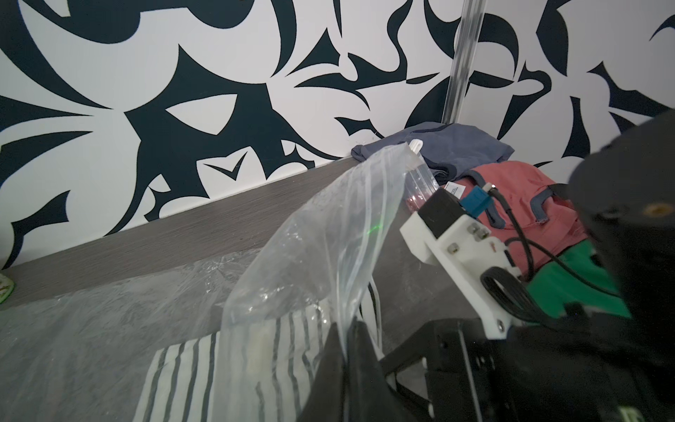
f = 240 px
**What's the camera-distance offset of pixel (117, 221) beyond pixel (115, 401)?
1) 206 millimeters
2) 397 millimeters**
1

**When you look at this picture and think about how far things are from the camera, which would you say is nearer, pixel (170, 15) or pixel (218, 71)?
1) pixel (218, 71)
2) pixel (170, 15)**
2

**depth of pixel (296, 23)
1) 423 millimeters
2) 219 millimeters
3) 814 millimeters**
1

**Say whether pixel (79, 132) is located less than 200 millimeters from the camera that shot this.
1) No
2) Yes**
1

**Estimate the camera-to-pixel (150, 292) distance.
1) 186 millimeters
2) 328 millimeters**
2

